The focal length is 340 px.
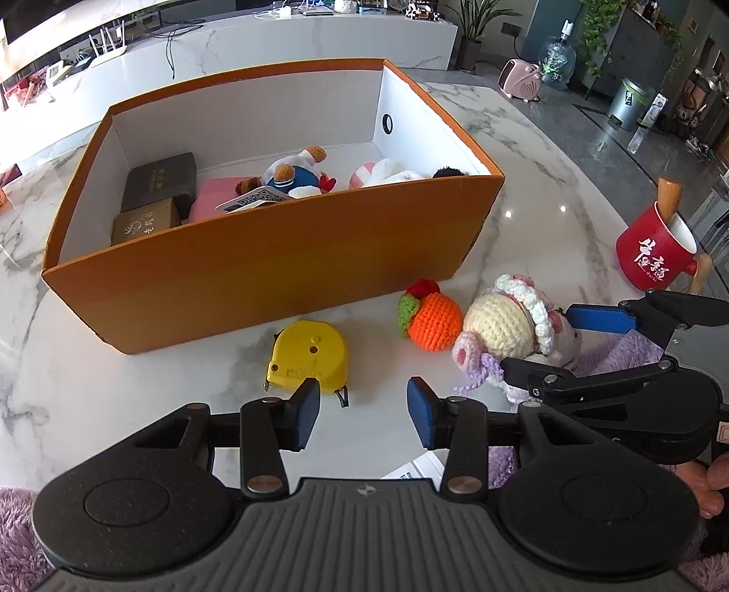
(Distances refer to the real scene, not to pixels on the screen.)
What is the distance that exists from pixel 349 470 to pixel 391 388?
6.7cm

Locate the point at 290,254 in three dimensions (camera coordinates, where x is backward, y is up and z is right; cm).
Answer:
(-19.7, 3.1, -4.5)

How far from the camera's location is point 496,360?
0.205 meters

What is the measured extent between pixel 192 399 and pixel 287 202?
15.8 cm

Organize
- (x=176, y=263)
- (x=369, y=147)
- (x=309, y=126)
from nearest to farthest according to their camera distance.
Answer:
(x=176, y=263) → (x=309, y=126) → (x=369, y=147)

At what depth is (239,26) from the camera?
41.56 inches

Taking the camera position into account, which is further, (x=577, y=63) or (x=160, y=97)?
(x=577, y=63)

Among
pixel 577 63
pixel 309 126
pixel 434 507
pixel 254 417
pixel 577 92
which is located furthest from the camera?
pixel 577 92

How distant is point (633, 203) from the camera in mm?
1211

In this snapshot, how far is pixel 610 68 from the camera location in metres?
1.619

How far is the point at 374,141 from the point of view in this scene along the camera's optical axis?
0.383 m

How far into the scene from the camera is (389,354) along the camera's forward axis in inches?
10.15

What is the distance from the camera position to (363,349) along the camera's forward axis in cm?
25.7

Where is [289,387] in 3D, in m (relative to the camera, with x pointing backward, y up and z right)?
(-0.225, -0.055, -0.052)

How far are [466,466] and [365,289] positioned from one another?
0.668ft

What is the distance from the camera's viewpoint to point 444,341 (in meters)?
0.235

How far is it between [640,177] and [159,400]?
90.24 inches

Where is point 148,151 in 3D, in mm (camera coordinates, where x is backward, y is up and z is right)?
(-284, 167, -232)

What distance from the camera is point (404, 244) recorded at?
22.9cm

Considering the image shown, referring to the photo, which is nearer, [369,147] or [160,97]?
[160,97]

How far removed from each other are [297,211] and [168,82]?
164.8cm

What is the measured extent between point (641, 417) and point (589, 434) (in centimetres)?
6.1

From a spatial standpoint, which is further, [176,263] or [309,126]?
[309,126]
